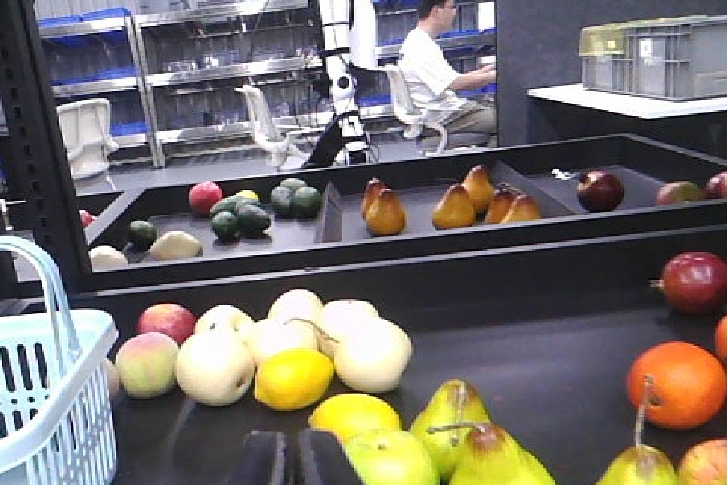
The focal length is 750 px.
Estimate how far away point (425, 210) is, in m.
1.56
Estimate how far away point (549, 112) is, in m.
3.21
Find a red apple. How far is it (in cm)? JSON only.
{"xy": [723, 473], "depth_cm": 50.0}
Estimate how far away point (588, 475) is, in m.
0.62
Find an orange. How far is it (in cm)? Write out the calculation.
Pixel: (686, 379)
Edges: (677, 342), (677, 428)
Span in the image = 428 - 342 = 86 px
True span ≈ 7.6 cm
Distance = focal length · true span / span in the image = 750 · 7.6 / 86 = 66.3 cm
